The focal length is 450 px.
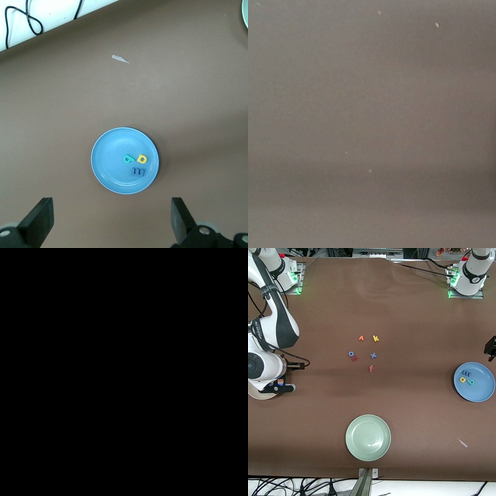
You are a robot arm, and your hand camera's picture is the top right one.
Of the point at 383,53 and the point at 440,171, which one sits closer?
the point at 383,53

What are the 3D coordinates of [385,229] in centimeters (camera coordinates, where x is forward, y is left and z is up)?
(31.6, -0.9, -7.5)

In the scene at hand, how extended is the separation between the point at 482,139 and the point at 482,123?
11 millimetres

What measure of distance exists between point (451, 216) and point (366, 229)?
6.1cm

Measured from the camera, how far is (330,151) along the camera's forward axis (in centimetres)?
30.0

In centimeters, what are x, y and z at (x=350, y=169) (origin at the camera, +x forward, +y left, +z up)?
(30.3, 1.3, -3.0)

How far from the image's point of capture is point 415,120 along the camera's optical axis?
0.286m

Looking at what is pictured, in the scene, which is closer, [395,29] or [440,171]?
[395,29]

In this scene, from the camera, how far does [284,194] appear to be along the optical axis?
1.033ft

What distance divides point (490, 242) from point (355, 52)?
0.164m

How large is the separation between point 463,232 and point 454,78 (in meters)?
0.114

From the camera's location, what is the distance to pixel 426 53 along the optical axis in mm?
271

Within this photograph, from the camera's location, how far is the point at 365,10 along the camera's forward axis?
26.7cm

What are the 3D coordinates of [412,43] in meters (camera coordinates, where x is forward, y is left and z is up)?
(0.269, -0.025, 0.048)

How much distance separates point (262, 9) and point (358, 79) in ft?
0.211

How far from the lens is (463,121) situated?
0.926 feet

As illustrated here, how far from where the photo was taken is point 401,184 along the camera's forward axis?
30.3 cm

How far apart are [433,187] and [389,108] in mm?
63

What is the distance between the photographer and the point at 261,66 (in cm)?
28.5

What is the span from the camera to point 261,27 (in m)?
0.277
